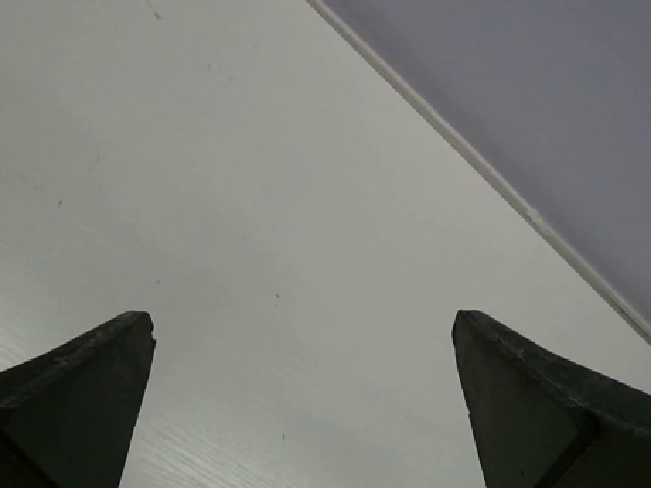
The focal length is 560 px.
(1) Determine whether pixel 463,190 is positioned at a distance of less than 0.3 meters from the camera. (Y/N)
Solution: N
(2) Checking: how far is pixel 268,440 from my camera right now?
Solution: 0.402 meters
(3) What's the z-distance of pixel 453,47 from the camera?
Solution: 0.540 meters
